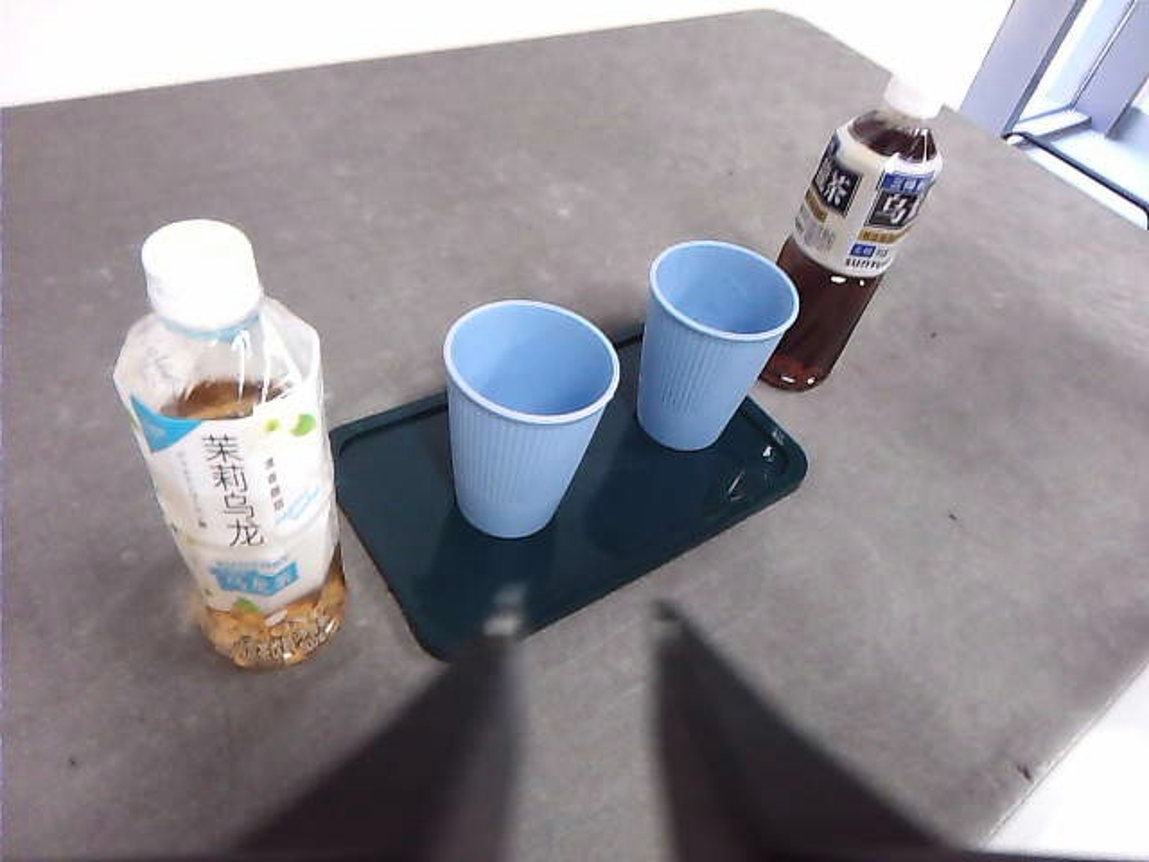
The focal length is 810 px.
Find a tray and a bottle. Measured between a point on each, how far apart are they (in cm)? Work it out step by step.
Tray: at (643, 501), depth ≈ 47.5 cm
Bottle: at (218, 372), depth ≈ 25.3 cm
Difference across the image ≈ 15.8 cm
Depth difference = 47.5 − 25.3 = 22.2 cm
Straight-line distance = √(difference across the image² + depth difference²) = √(15.8² + 22.2²) = 27.2 cm
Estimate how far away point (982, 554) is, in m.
0.501
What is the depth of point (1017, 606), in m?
0.479
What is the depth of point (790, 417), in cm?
55.2
